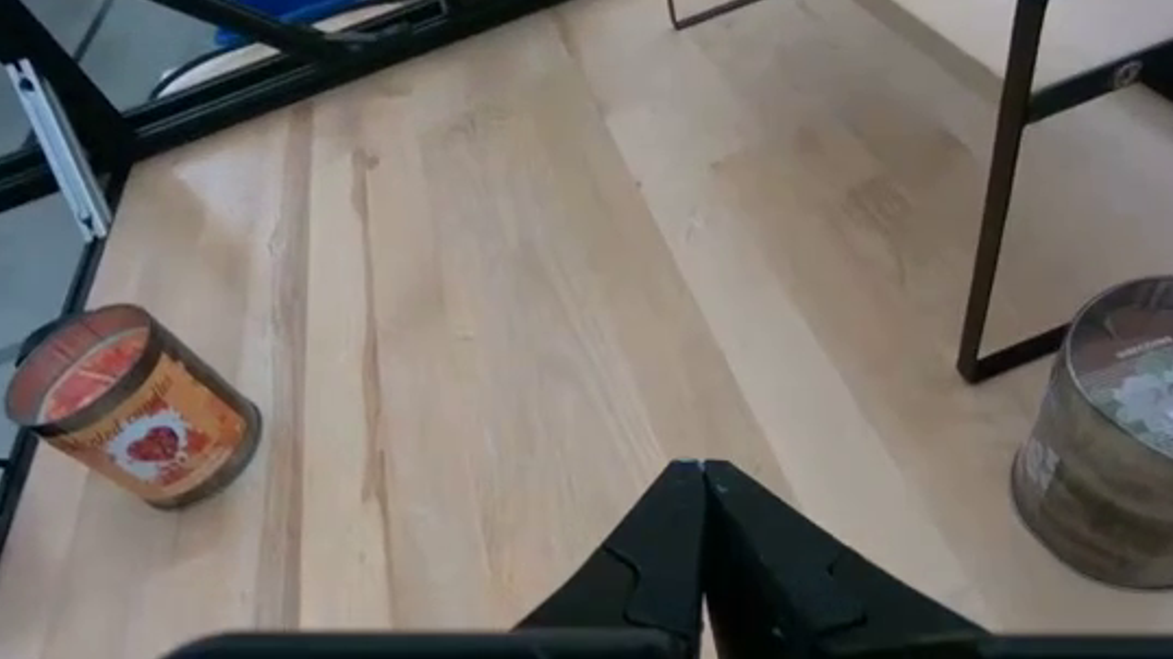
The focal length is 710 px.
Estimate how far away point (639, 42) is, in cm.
59.0
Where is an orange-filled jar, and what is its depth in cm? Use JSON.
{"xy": [116, 393], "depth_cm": 33.2}
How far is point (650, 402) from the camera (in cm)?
36.3
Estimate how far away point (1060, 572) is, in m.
0.270
